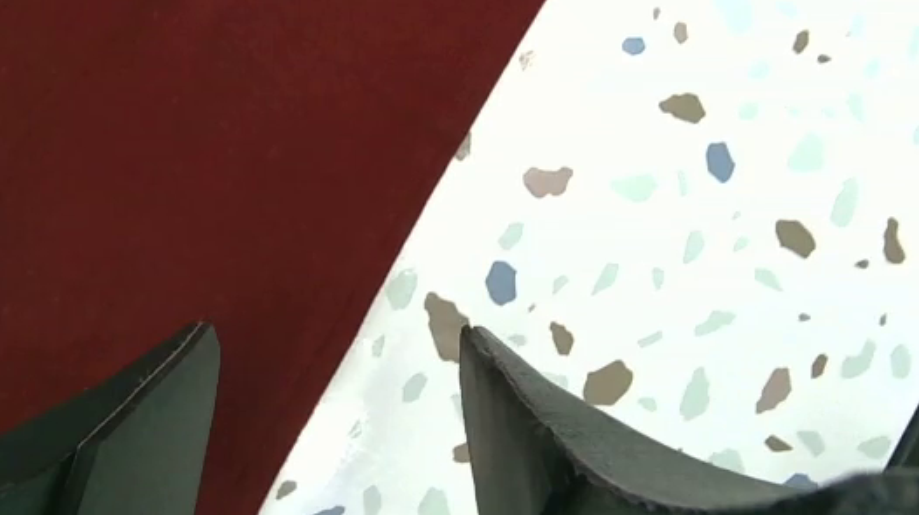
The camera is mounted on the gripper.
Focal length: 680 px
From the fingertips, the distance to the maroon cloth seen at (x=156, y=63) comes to 0.12 m.
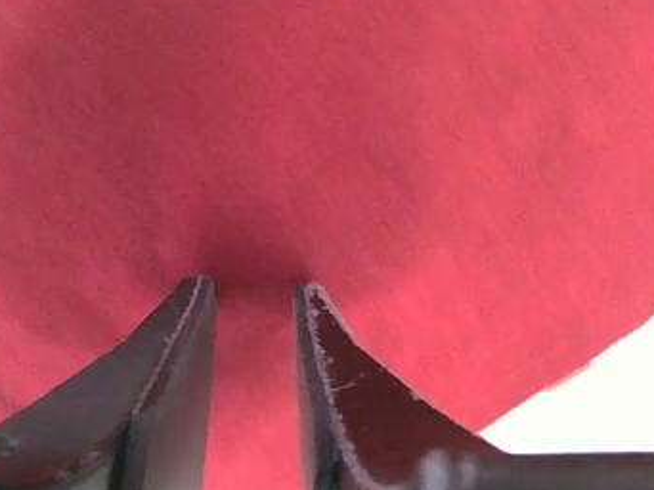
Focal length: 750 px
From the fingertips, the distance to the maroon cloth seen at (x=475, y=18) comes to 0.07 m.
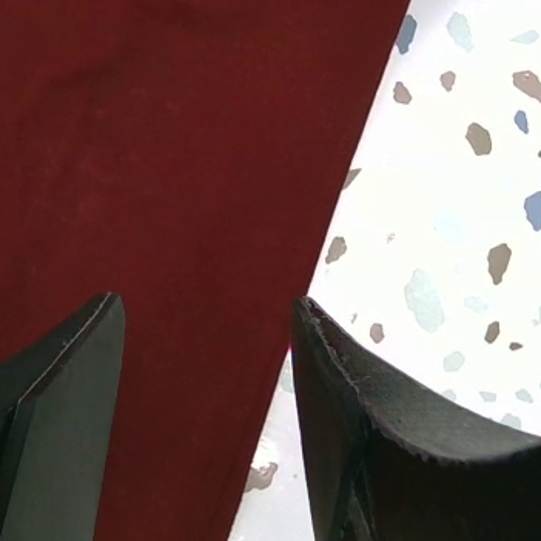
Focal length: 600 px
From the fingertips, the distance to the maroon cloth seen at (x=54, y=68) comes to 0.16 m.
